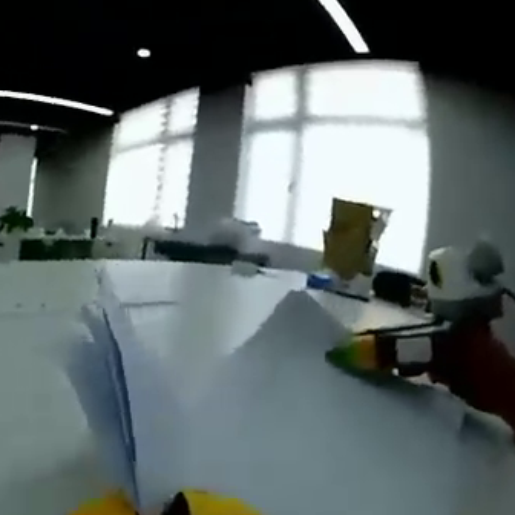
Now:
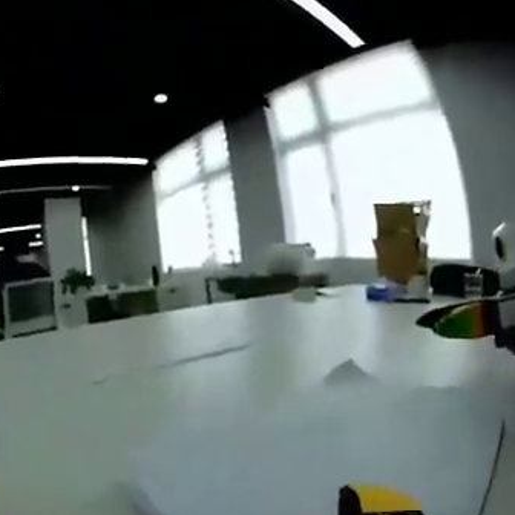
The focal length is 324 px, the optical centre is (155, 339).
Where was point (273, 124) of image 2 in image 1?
[250, 104]
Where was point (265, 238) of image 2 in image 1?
[213, 210]
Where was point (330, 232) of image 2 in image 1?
[280, 217]
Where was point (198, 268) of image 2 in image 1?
[138, 227]
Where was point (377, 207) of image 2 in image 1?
[336, 202]
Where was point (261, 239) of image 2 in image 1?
[208, 210]
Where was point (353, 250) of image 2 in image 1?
[299, 239]
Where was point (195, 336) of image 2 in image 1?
[124, 287]
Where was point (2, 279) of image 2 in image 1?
out of view
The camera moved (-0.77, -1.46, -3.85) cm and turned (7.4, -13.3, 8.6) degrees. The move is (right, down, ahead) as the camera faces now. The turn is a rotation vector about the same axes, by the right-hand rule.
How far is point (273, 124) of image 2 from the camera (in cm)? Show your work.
Same point in image 1: (250, 104)
Lens distortion: too large to triangulate
Depth ~ 247.7 cm
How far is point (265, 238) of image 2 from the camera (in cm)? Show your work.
Same point in image 1: (213, 210)
Lens distortion: too large to triangulate
Depth ~ 298.8 cm
